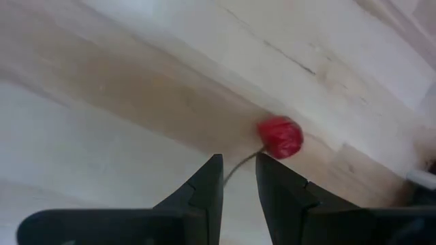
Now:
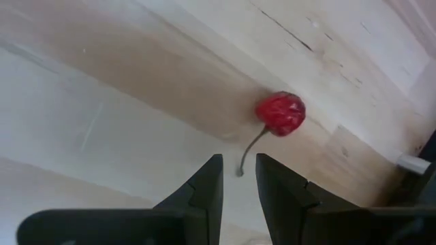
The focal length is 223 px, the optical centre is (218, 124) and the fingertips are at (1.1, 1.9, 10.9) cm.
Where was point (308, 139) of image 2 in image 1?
[312, 156]
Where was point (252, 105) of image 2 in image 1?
[254, 128]
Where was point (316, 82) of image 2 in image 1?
[319, 103]
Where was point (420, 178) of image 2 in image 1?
[430, 193]
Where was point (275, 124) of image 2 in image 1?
[278, 146]
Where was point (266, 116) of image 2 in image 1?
[267, 138]
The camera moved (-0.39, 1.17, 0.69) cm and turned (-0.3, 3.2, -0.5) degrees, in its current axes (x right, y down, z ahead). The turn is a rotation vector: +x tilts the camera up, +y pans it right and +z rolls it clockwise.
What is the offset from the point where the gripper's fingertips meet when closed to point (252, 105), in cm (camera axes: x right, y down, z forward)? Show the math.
Same point in image 1: (254, 128)
Lens distortion: small
Without the rotation = (254, 128) rotated by (0.3, -3.2, 0.5) degrees = (241, 127)
Disparity in y = 127 - 105 = 22 px
Pixels from centre = 127 - 124 = 3 px
Depth = (focal length * move down - pixels from centre * move ahead) / disparity = (223 * 1.17 - 3 * 0.69) / 22 = (260.91 - 2.07) / 22 = 258.84 / 22 = 11.8 cm
Right of the camera = (x - centre x) * depth / focal length = (252 - 218) * 11.8 / 223 = 1.8 cm
Down from the camera = (y - centre y) * depth / focal length = (105 - 124) * 11.8 / 223 = -1.0 cm
From the fingertips = (right, down, depth) - fingertips = (1.8, -1.0, 11.8) - (1.1, 1.9, 10.9) = (0.7, -2.9, 0.9) cm
Between the fingers? no
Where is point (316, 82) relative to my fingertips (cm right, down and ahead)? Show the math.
Same point in image 1: (319, 103)
Lens distortion: small
Without the rotation = (319, 103) rotated by (0.3, -3.2, 0.5) degrees = (305, 103)
Disparity in y = 103 - 82 = 21 px
Pixels from centre = 103 - 124 = -21 px
Depth = (focal length * move down - pixels from centre * move ahead) / disparity = (223 * 1.17 - (-21) * 0.69) / 21 = (260.91 - (-14.49)) / 21 = 275.4 / 21 = 13.1 cm
Right of the camera = (x - centre x) * depth / focal length = (316 - 218) * 13.1 / 223 = 5.8 cm
Down from the camera = (y - centre y) * depth / focal length = (82 - 124) * 13.1 / 223 = -2.5 cm
From the fingertips = (right, down, depth) - fingertips = (5.8, -2.5, 13.1) - (1.1, 1.9, 10.9) = (4.7, -4.4, 2.2) cm
Between the fingers? no
